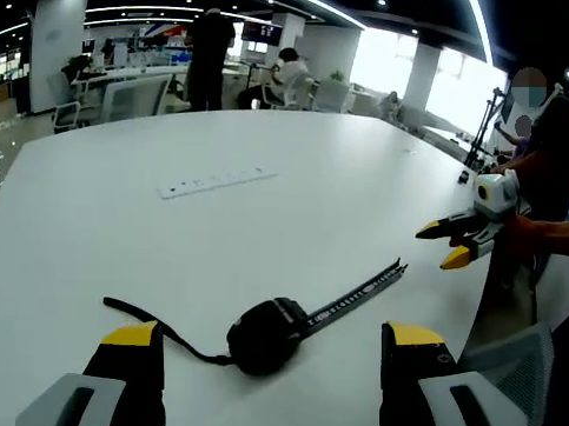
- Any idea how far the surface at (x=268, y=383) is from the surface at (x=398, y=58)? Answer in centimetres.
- 609.5 cm.
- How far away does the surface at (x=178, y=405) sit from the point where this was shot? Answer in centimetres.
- 18.7 cm.
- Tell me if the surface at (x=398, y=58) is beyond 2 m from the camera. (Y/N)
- Y.
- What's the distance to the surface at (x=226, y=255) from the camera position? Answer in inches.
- 14.8 in.
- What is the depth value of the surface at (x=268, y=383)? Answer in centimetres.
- 23.2 cm.
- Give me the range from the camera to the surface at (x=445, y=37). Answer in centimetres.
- 340.2 cm.
